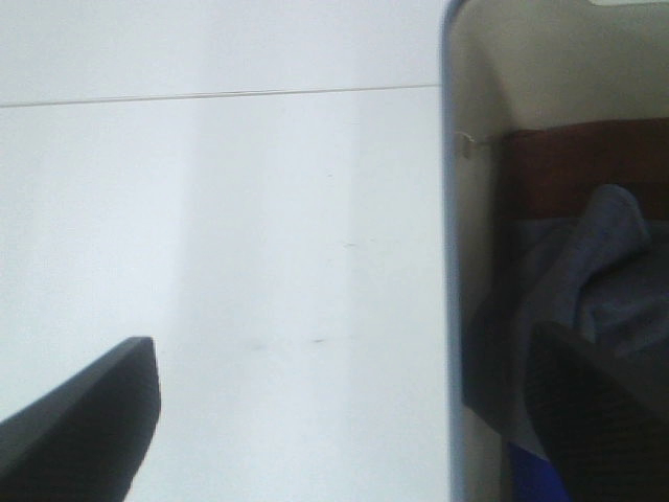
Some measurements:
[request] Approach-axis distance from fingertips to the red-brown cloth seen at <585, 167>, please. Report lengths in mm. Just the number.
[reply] 304
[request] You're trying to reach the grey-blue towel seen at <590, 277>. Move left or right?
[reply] right
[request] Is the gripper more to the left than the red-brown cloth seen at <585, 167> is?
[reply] yes
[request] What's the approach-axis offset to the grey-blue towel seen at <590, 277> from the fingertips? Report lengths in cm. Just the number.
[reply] 24.3
